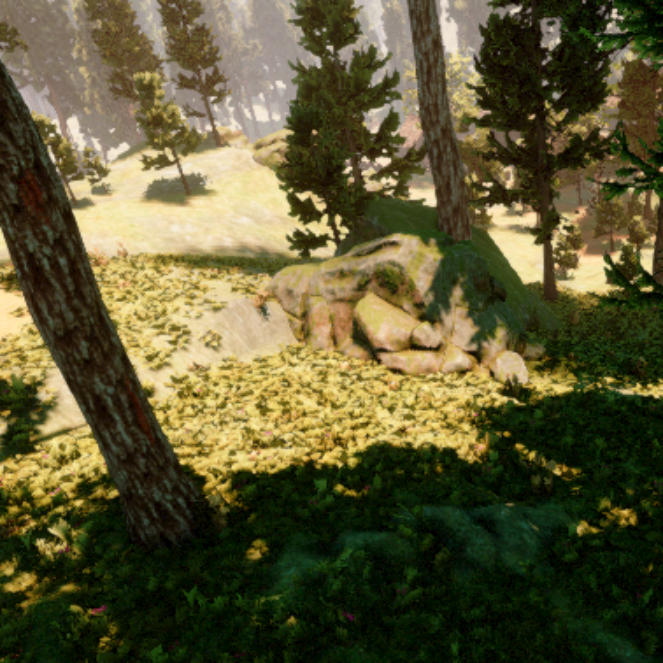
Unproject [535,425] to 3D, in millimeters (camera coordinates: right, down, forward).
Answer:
(4543, 2092, 11825)

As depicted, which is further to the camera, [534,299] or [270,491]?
[534,299]

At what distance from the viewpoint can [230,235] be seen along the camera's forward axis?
43.2 meters

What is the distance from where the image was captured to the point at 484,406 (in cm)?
1314

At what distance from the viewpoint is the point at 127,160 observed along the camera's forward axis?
196 ft

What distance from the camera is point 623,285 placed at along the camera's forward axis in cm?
993

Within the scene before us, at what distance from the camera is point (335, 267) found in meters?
19.0

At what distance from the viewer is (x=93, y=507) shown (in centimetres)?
948

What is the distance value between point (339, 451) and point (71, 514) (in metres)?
4.47

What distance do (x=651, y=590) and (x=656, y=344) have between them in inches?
709

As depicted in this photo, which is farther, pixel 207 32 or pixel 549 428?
pixel 207 32

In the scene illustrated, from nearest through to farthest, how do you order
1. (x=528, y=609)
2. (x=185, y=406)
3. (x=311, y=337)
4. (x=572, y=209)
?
(x=528, y=609), (x=185, y=406), (x=311, y=337), (x=572, y=209)

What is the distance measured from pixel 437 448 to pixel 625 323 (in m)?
21.7

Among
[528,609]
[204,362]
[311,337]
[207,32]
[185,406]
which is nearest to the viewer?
[528,609]

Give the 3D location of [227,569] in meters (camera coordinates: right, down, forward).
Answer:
(-1.36, 3.20, 7.57)

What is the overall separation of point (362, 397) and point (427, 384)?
205 centimetres

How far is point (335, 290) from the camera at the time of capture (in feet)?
61.2

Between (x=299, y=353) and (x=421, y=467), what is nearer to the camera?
(x=421, y=467)

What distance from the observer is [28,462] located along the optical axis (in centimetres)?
1109

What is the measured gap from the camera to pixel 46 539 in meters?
8.25

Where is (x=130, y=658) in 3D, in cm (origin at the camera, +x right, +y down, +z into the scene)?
(-207, 344, 600)

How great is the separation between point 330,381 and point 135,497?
7146mm

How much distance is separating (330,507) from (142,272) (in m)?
15.4
